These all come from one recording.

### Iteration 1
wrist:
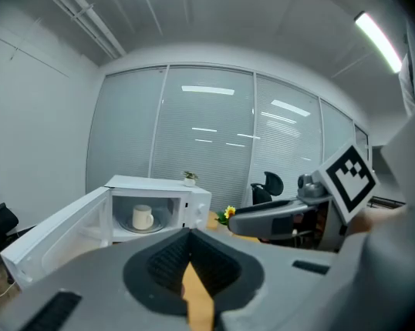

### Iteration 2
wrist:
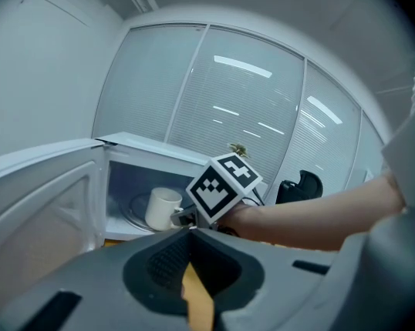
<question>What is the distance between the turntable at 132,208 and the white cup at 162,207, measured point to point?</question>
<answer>About 13 centimeters.</answer>
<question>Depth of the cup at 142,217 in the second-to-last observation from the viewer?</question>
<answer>About 41 centimeters.</answer>
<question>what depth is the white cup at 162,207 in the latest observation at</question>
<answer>About 25 centimeters.</answer>
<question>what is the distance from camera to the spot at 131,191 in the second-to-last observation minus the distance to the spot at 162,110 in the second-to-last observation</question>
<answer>About -86 centimeters.</answer>
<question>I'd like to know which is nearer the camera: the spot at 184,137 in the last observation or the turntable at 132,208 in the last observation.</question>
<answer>The turntable at 132,208 in the last observation.</answer>
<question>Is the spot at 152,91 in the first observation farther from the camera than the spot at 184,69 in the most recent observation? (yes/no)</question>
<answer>Yes.</answer>
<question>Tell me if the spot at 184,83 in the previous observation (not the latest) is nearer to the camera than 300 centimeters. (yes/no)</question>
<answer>Yes.</answer>
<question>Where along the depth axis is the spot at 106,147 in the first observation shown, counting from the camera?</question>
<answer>About 118 centimeters.</answer>
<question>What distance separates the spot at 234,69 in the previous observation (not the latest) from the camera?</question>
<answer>About 127 centimeters.</answer>
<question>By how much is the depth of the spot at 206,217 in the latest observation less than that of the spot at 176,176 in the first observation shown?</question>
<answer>108 centimeters.</answer>
